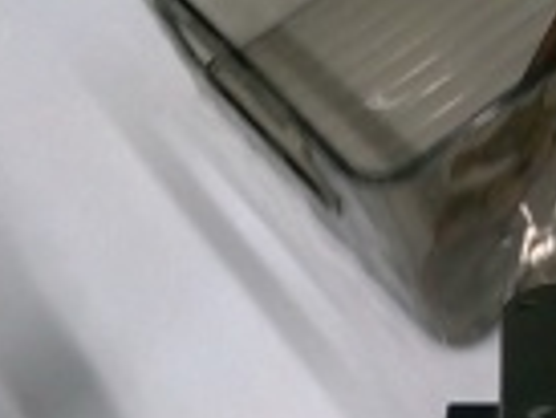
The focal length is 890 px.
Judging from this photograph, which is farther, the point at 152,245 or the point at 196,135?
the point at 196,135

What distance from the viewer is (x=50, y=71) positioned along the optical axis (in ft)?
1.180

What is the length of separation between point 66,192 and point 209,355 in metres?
0.089

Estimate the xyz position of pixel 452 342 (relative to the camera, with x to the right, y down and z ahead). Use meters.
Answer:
(0.046, 0.035, 0.231)

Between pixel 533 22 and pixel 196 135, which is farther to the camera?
pixel 196 135

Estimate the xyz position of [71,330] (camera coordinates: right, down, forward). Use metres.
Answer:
(-0.059, 0.037, 0.284)

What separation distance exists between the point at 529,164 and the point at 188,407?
120 millimetres

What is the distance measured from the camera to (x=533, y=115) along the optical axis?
0.179 metres

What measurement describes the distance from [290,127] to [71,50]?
0.183 meters

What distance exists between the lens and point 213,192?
296 millimetres

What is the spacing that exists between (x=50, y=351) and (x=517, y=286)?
141 mm

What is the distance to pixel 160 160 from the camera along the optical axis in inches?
12.31

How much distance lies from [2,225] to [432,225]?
0.180m

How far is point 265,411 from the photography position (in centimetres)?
24.2

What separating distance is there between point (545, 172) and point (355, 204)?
0.044 meters

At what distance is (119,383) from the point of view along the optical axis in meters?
0.266

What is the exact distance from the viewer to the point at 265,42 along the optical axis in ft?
1.073

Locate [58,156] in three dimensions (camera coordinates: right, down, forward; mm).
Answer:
(-71, -17, 331)

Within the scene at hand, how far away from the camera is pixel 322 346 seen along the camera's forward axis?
247mm

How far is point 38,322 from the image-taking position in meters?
0.290
